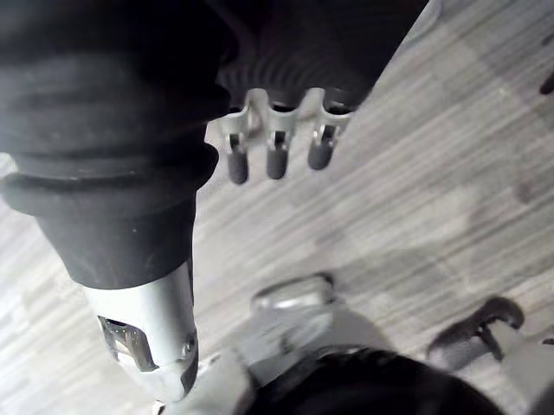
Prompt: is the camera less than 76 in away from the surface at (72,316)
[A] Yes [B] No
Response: A

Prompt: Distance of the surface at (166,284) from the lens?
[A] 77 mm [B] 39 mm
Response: A

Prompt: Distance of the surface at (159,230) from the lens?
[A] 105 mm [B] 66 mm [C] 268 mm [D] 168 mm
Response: B

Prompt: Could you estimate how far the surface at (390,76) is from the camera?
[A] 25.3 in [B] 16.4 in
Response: A

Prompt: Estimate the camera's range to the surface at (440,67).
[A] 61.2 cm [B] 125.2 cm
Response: A

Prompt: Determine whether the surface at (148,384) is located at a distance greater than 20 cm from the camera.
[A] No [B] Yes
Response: A

